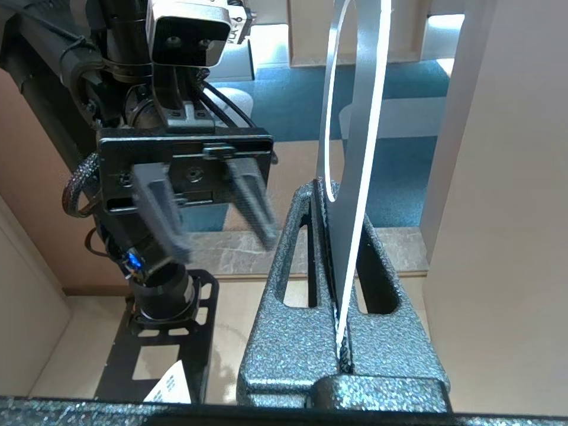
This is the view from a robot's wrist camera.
How far back from the surface at (90, 295) is the surface at (320, 20) along the optical axis in feet? -> 4.8 ft
How far back from the surface at (513, 146) is the surface at (284, 174) along the optical axis in feet? -> 4.0 ft
How far back from the surface at (563, 176) is the surface at (55, 338) along the optical axis in feet? -> 2.4 ft
Tell me how far into the scene the surface at (444, 243) sits, measured from the camera. Report lengths in feet. -> 3.4 ft
